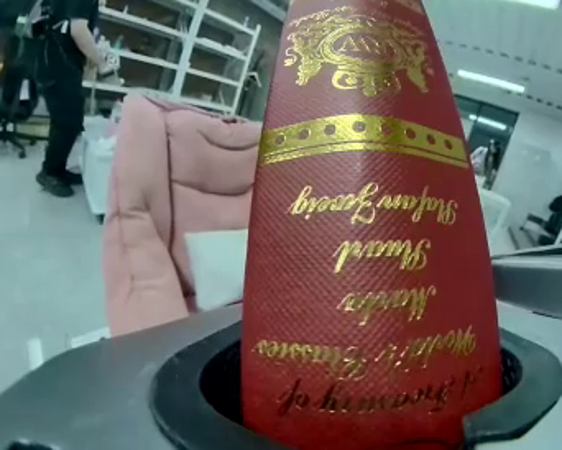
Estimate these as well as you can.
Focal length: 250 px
[request] Estimate the camera's range to the point at <500, 219>.
(A) 1.08 m (B) 1.64 m (C) 2.49 m
[reply] (B) 1.64 m
[request] Any idea how far the point at <538, 86> is from the point at <549, 110>?
(A) 0.81 m (B) 1.21 m
[reply] (A) 0.81 m
[request] How far is it from the point at <500, 219> over to the point at <212, 38>?
(A) 13.78 m (B) 24.13 m (C) 7.87 m (D) 4.50 m
[reply] (D) 4.50 m
